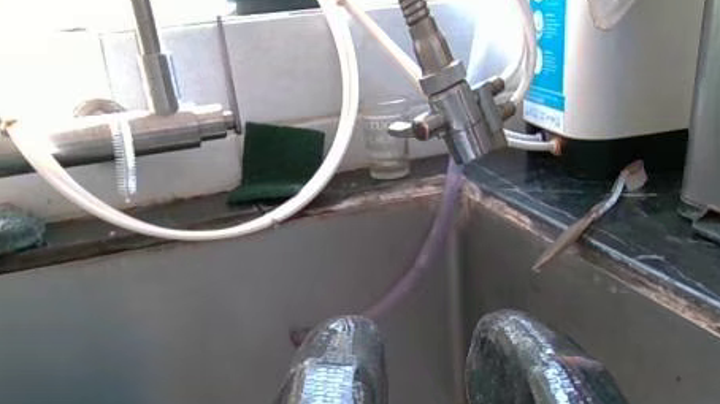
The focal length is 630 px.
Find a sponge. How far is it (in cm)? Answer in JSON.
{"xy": [284, 157], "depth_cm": 49.3}
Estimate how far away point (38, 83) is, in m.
0.430
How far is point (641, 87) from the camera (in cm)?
41.2
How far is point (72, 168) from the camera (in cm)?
42.3
